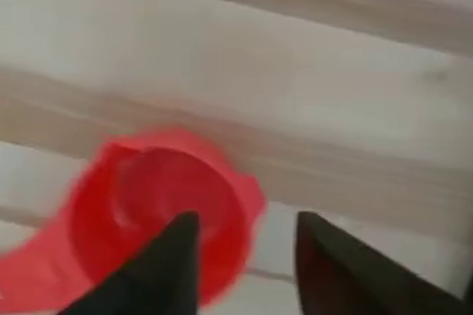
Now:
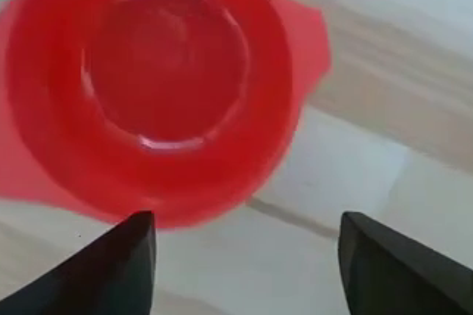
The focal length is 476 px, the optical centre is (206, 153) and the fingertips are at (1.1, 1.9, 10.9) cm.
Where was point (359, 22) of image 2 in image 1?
[294, 143]
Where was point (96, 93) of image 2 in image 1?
[128, 221]
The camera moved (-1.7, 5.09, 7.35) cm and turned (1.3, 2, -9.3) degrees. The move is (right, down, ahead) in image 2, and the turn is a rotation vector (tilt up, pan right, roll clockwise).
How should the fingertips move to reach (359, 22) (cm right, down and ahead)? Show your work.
Match in image 1: (294, 143)
Lens distortion: small
Corrected for the turn = (294, 143) rotated by (-1.3, -2, 9.3) degrees = (277, 167)
Disparity in y = 167 - 22 = 145 px
Pixels from centre = 167 - 153 = 14 px
Depth = (focal length * move down - pixels from centre * move ahead) / disparity = (476 * 5.09 - 14 * 7.35) / 145 = (2422.84 - 102.9) / 145 = 2319.94 / 145 = 16.0 cm
Right of the camera = (x - centre x) * depth / focal length = (359 - 206) * 16.0 / 476 = 5.1 cm
Down from the camera = (y - centre y) * depth / focal length = (22 - 153) * 16.0 / 476 = -4.4 cm
From the fingertips = (right, down, depth) - fingertips = (5.1, -4.4, 16.0) - (1.1, 1.9, 10.9) = (4.0, -6.3, 5.1) cm
Would closing now pinch that exact spot? no
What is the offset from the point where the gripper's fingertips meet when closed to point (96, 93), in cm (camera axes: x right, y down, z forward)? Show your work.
Match in image 1: (128, 221)
Lens distortion: small
Corrected for the turn = (128, 221) rotated by (-1.3, -2, 9.3) degrees = (100, 217)
Disparity in y = 217 - 93 = 124 px
Pixels from centre = 217 - 153 = 64 px
Depth = (focal length * move down - pixels from centre * move ahead) / disparity = (476 * 5.09 - 64 * 7.35) / 124 = (2422.84 - 470.4) / 124 = 1952.44 / 124 = 15.7 cm
Right of the camera = (x - centre x) * depth / focal length = (96 - 206) * 15.7 / 476 = -3.6 cm
Down from the camera = (y - centre y) * depth / focal length = (93 - 153) * 15.7 / 476 = -2.0 cm
From the fingertips = (right, down, depth) - fingertips = (-3.6, -2.0, 15.7) - (1.1, 1.9, 10.9) = (-4.7, -3.9, 4.8) cm
Would closing now pinch that exact spot? no
